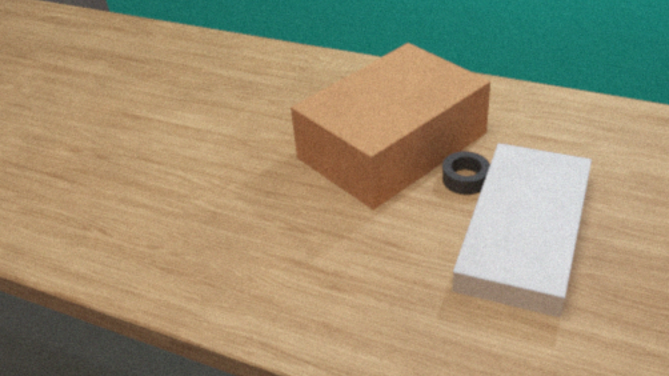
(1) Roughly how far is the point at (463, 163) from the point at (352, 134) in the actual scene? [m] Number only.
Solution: 0.13
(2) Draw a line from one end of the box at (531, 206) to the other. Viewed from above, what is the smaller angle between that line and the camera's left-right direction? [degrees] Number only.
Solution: 69
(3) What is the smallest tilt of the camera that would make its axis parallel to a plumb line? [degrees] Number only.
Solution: 49
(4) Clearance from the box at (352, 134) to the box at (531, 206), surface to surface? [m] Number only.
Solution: 0.04
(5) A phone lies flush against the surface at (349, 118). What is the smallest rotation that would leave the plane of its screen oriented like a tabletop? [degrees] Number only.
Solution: 0
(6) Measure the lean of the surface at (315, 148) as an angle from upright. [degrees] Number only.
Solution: 0
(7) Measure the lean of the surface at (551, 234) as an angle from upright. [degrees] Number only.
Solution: 90
